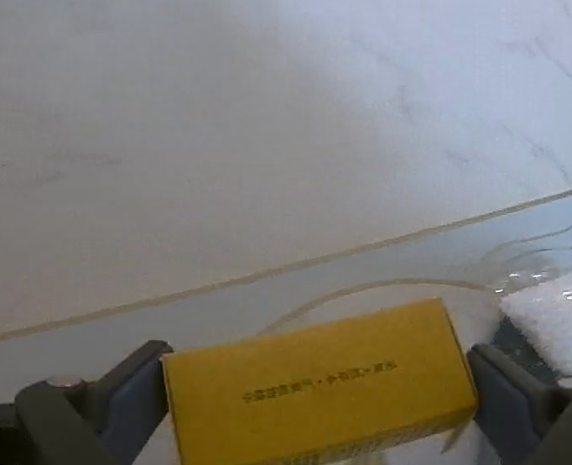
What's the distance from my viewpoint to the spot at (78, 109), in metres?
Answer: It's about 0.352 metres away.
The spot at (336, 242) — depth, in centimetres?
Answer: Its depth is about 32.3 centimetres.
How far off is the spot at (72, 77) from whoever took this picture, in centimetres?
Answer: It's 36.6 centimetres away.
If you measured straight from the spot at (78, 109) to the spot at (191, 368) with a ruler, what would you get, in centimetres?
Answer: 25.7 centimetres or so.
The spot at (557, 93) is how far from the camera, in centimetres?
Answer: The spot at (557, 93) sits about 42.6 centimetres away.
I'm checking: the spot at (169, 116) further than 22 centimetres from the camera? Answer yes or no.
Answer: yes
